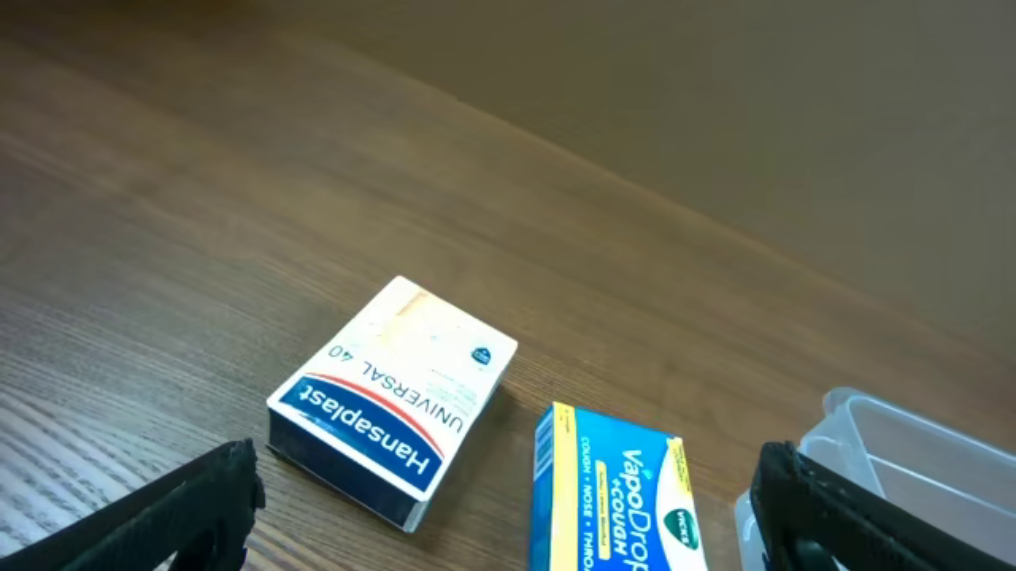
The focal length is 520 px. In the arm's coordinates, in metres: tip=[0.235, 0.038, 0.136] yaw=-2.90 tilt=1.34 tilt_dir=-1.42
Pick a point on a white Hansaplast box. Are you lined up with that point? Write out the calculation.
White Hansaplast box: at (397, 402)
Spot straight below the gripper: below the image
Offset right in the image ≈ -0.011 m
Offset up in the image ≈ 0.092 m
Image right, in the arm's axes = (cos(yaw), sin(yaw)) = (cos(-2.90), sin(-2.90)) = (-0.971, -0.239)
Image up, in the arm's axes = (-sin(yaw), cos(yaw)) = (0.239, -0.971)
Move = offset right × image right + offset up × image up = -0.011 × (-0.971, -0.239) + 0.092 × (0.239, -0.971) = (0.033, -0.087) m
New position = tip + move = (0.235, 0.038) + (0.033, -0.087) = (0.268, -0.049) m
Distance to move = √(0.033² + (-0.087)²) = 0.093 m
Lined up (within 0.02 m)? 0.093 ≥ 0.02, so no
